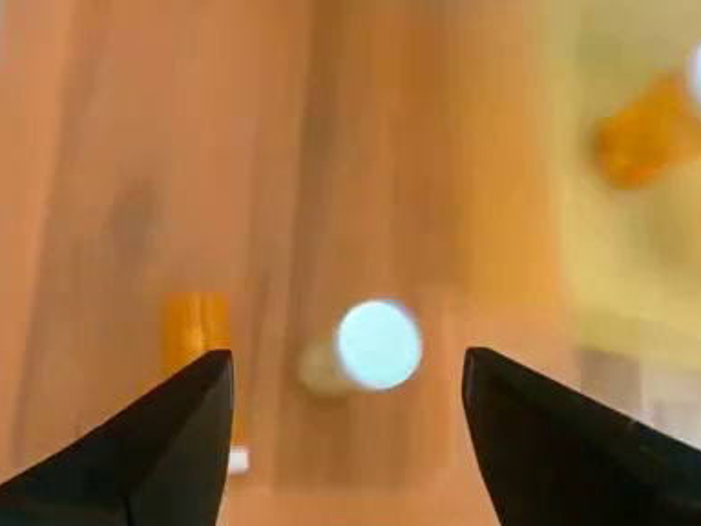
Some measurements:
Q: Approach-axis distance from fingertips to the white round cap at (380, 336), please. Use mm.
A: Approximately 56 mm.
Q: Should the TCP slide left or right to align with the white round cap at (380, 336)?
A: Right.
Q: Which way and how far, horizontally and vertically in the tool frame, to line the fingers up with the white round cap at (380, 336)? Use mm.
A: Right 11 mm and down 21 mm.
